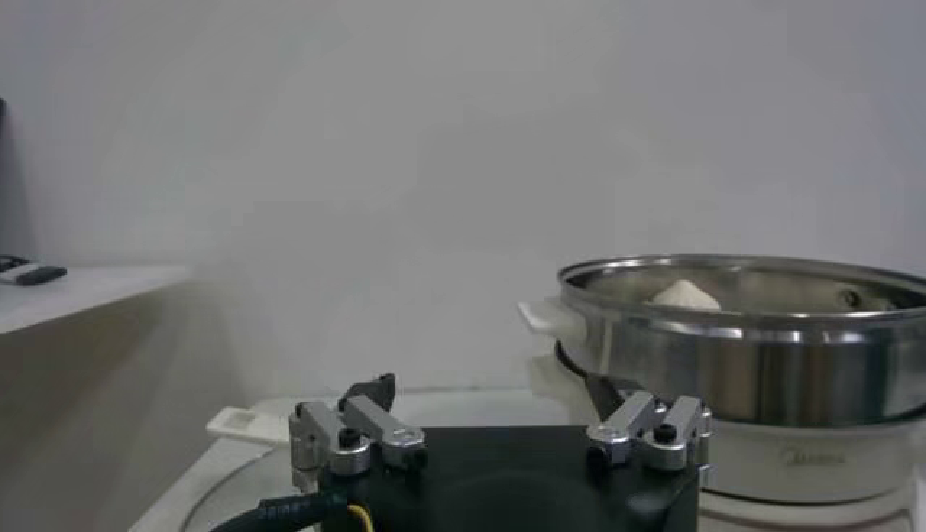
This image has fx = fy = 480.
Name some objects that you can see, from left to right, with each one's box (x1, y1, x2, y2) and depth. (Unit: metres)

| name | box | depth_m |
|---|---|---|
| white shelf | [0, 266, 190, 334] | 0.514 |
| silver steamer pot | [519, 254, 926, 503] | 0.288 |

